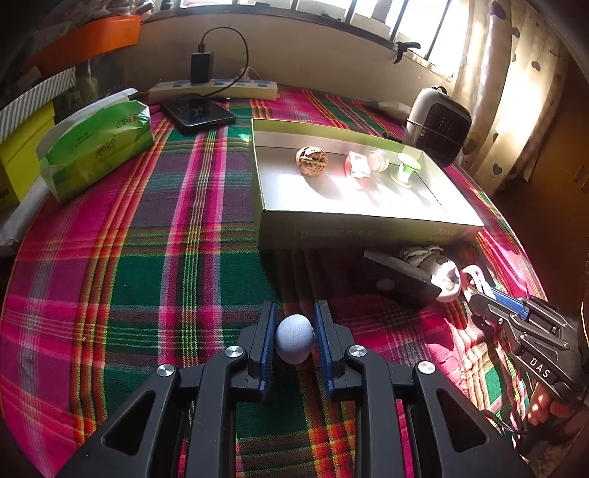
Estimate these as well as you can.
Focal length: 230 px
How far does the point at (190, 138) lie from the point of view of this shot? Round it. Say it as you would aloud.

Twenty-three centimetres.

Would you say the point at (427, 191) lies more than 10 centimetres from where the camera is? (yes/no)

Yes.

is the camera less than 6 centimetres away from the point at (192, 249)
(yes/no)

No.

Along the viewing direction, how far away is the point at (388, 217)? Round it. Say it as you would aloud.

Fourteen centimetres.

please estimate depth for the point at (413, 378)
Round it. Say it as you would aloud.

Six centimetres.

